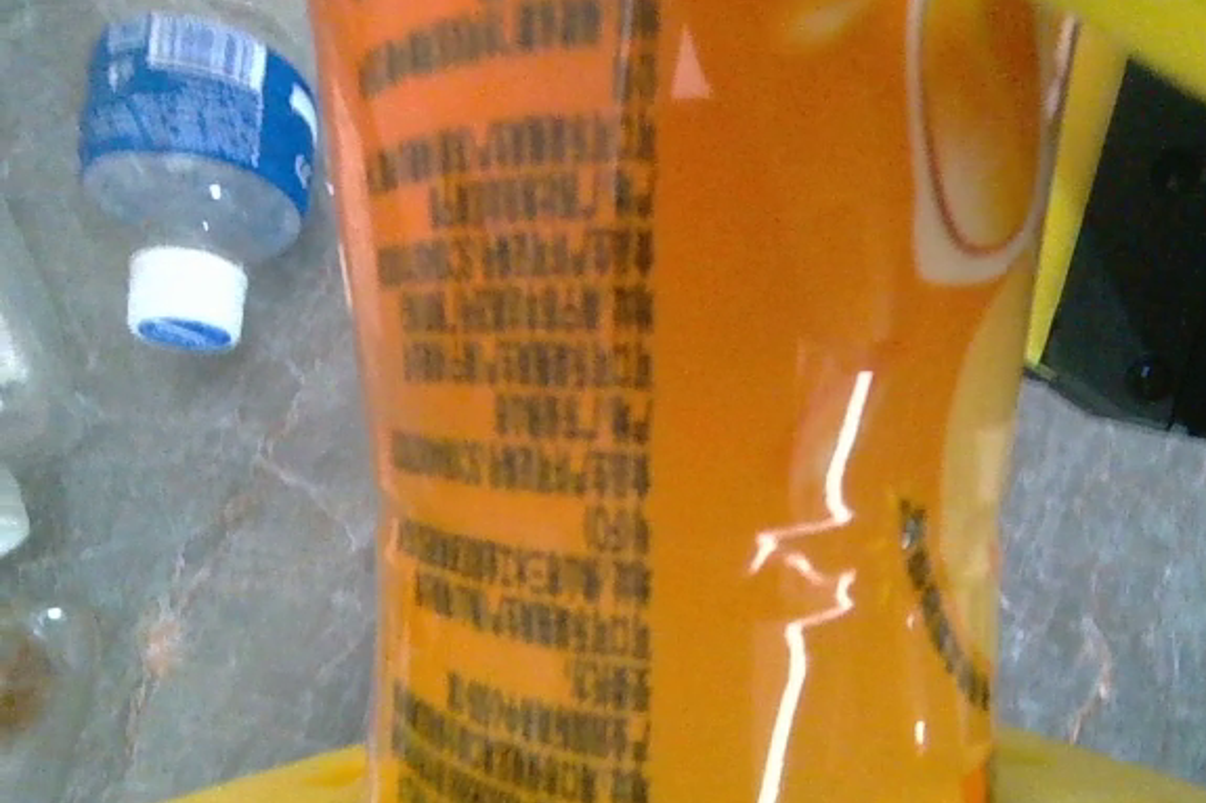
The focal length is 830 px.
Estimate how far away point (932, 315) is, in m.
0.06
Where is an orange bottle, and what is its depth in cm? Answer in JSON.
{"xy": [693, 202], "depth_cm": 5.4}
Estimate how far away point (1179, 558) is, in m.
0.39
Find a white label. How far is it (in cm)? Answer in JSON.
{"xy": [198, 45], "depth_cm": 23.7}
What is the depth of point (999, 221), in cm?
6.2
